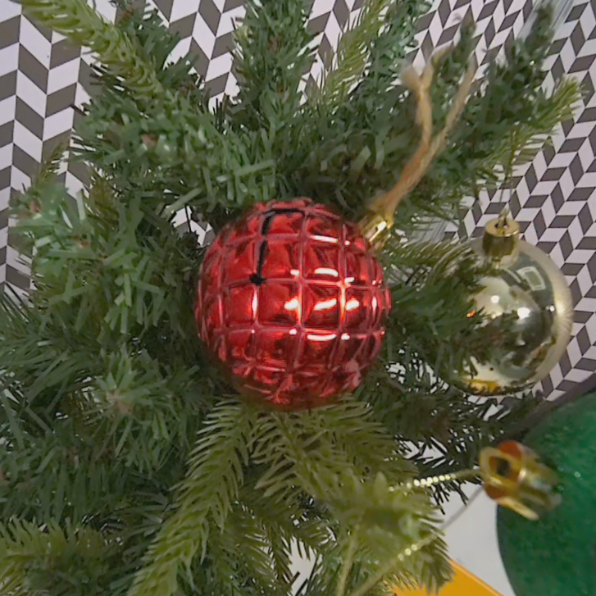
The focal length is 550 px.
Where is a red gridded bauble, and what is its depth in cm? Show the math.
Pixel: (293, 302)
Edge pixels: (233, 223), (355, 388)
Apparent span = √((355 − 233)² + (388 − 223)²) = 205 px
True span ≈ 5.7 cm
Distance from the camera = focal length × true span / apparent span = 550 × 5.7 / 205 = 15.3 cm
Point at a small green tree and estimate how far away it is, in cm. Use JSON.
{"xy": [127, 370], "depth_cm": 14.4}
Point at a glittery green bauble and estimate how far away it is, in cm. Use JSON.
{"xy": [579, 525], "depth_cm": 10.2}
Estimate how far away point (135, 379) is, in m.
0.146
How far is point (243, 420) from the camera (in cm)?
17.1
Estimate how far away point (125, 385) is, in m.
0.139
